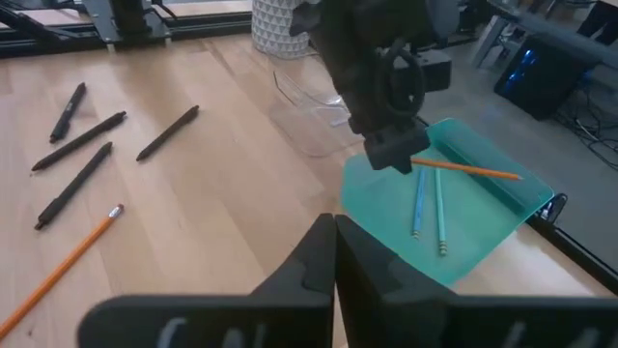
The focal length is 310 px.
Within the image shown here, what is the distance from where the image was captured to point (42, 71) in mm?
543

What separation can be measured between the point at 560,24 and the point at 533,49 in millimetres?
423

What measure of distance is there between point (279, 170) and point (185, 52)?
391mm

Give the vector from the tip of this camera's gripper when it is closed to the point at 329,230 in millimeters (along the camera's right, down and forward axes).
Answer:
(-5, -3, -22)

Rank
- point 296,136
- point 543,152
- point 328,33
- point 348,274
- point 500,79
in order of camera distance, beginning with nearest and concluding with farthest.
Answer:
point 348,274 < point 328,33 < point 296,136 < point 543,152 < point 500,79

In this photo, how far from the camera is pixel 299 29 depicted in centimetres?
31.9

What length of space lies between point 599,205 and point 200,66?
2547mm

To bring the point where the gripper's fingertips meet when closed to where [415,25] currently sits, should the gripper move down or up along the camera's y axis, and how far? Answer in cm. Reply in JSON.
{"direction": "up", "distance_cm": 13.6}

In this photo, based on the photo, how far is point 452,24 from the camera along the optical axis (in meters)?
0.271

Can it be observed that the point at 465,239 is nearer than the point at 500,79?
Yes

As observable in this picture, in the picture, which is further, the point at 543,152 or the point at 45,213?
the point at 543,152

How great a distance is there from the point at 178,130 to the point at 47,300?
0.909 feet

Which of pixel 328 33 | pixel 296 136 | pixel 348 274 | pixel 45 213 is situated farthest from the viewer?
pixel 296 136

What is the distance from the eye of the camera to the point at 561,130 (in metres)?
2.614

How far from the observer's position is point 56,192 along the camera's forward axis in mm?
383

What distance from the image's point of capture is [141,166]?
0.434 m

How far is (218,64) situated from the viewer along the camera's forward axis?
2.160 ft

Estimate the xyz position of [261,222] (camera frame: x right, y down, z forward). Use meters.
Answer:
(-0.062, 0.063, 0.401)

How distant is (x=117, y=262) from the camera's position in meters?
0.335

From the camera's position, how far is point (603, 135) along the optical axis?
103.75 inches

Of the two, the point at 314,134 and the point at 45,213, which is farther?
the point at 314,134

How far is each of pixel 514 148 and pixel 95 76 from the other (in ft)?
8.489

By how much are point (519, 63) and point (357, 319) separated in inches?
132.33

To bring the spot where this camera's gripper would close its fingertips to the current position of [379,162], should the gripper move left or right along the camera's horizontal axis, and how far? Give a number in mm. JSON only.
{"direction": "right", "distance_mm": 57}

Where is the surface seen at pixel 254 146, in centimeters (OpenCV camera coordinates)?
(-8.8, -4.3, 49.9)

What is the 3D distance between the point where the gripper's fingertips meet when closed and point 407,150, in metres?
0.208

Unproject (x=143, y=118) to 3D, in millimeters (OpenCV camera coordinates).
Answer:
(-269, -89, 502)
